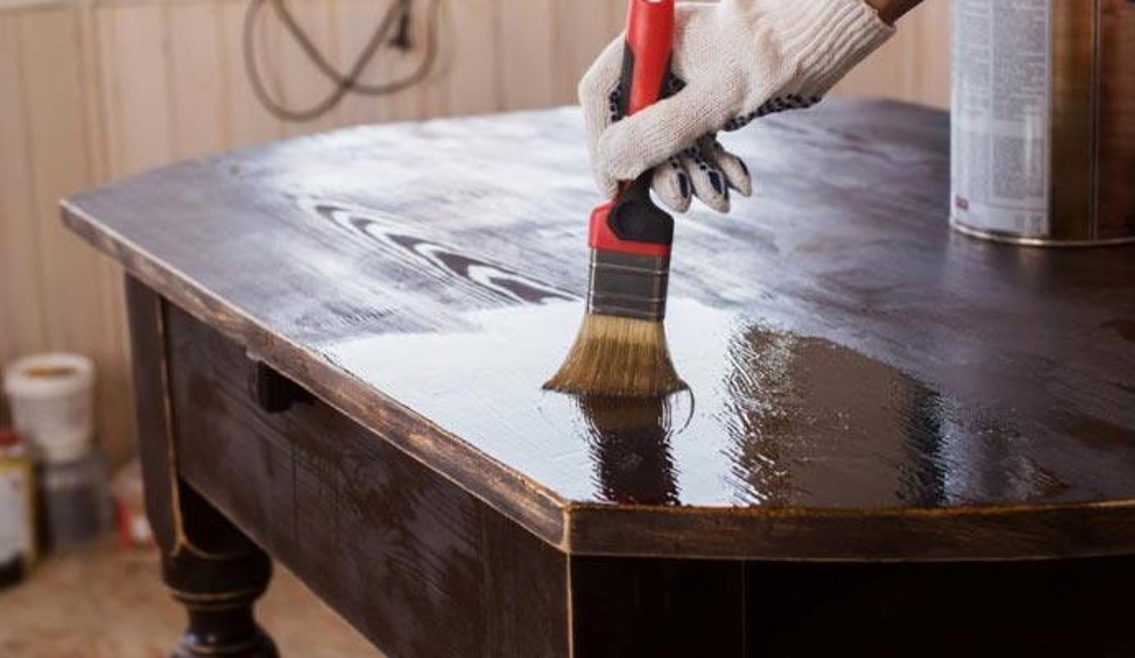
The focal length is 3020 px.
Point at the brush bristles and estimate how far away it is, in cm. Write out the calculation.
Location: (617, 359)
Opposite edges: (560, 367), (668, 357)
Size in the image = √((668 - 560)² + (367 - 357)²) = 108 px
Actual size ≈ 6.6 cm
Distance = focal length · actual size / size in the image = 3020 · 6.6 / 108 = 184.6 cm
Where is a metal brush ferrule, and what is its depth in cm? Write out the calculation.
Location: (627, 285)
Opposite edges: (591, 278), (665, 291)
Size in the image = √((665 - 591)² + (291 - 278)²) = 75 px
Actual size ≈ 4.6 cm
Distance = focal length · actual size / size in the image = 3020 · 4.6 / 75 = 185.2 cm
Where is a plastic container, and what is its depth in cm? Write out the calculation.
Location: (73, 500)
Opposite edges: (61, 548), (89, 451)
Size in the image = √((89 - 61)² + (548 - 451)²) = 101 px
Actual size ≈ 13.5 cm
Distance = focal length · actual size / size in the image = 3020 · 13.5 / 101 = 403.7 cm
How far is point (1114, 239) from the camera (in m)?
2.15
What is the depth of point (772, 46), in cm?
189.2
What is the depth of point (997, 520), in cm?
161.5
